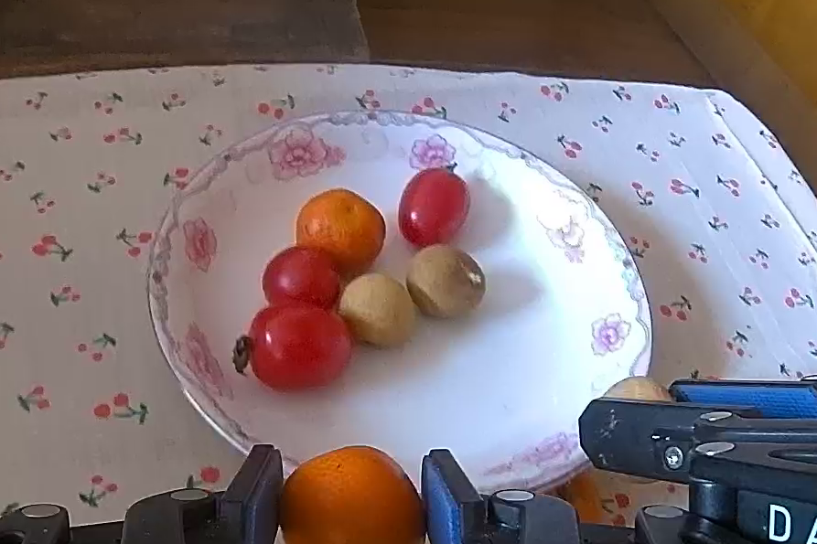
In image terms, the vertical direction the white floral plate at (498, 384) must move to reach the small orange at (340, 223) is up.
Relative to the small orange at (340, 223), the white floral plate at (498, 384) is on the right in the image.
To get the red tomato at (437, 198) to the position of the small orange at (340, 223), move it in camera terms 38 millimetres left, 12 millimetres down and 18 millimetres back.
